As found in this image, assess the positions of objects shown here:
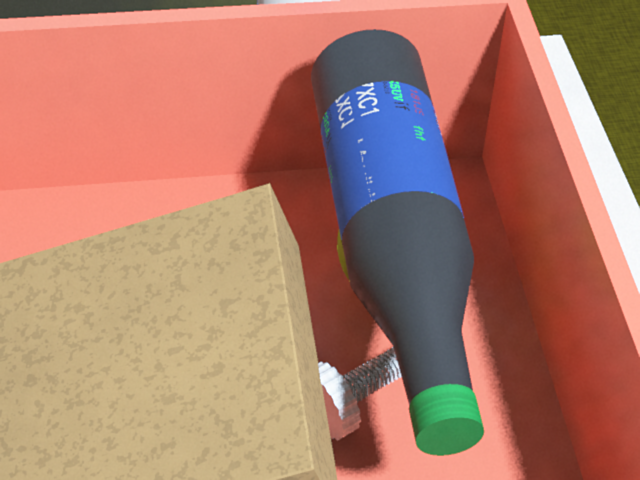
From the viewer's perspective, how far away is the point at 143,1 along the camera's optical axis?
1072mm

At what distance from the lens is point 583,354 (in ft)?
2.18

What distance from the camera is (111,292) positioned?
0.60 metres

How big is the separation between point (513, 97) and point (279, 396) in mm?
286

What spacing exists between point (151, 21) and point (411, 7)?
0.466ft

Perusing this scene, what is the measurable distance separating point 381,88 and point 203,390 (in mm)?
203

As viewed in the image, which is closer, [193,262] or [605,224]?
[193,262]

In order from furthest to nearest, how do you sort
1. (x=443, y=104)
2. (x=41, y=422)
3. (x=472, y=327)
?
1. (x=443, y=104)
2. (x=472, y=327)
3. (x=41, y=422)

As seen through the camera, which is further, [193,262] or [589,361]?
[589,361]

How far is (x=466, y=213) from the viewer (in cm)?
80.5

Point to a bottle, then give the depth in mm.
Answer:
(401,224), 623 mm

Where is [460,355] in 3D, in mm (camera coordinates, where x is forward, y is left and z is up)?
(599, -62, -51)

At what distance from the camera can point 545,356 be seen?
73.1 centimetres

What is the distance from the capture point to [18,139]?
77.8 centimetres

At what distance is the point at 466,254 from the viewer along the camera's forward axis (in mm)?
631

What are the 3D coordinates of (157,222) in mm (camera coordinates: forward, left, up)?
(617, 74, 8)

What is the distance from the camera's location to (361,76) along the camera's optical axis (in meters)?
0.69

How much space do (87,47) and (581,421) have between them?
0.33m
